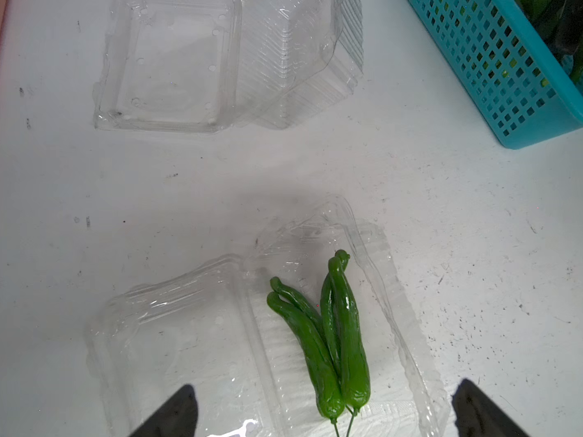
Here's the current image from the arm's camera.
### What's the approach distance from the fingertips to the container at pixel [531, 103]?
approximately 8.3 in

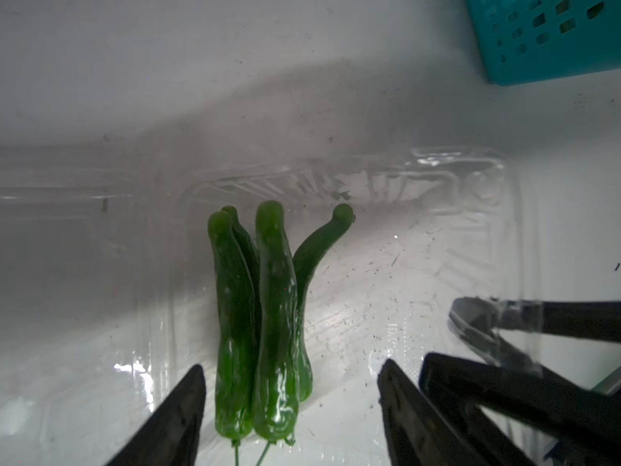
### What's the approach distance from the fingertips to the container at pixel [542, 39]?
approximately 5.7 in

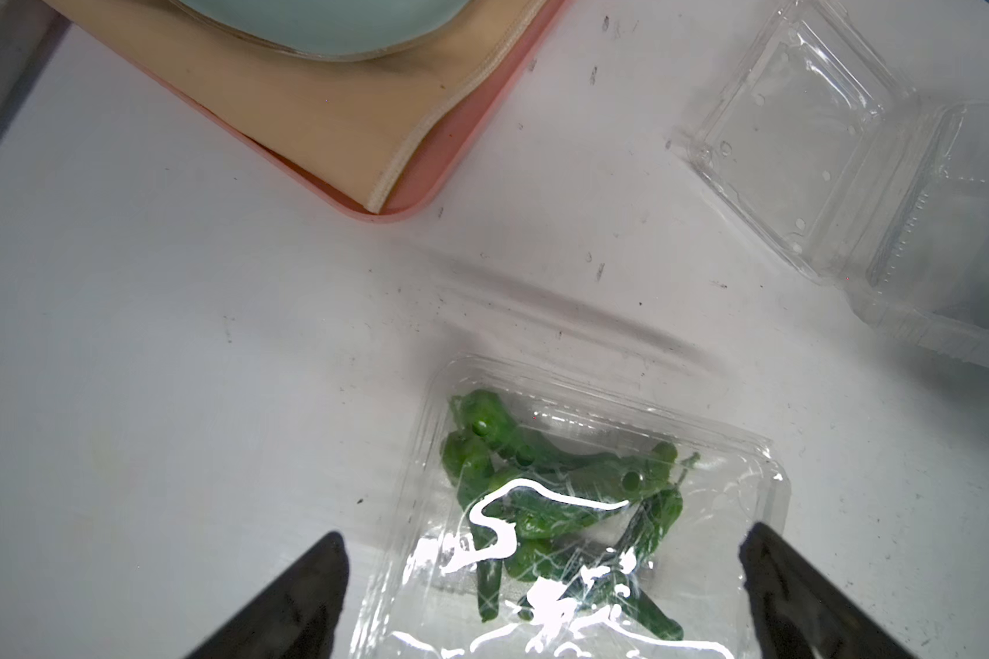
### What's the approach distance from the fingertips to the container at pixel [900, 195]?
approximately 9.9 in

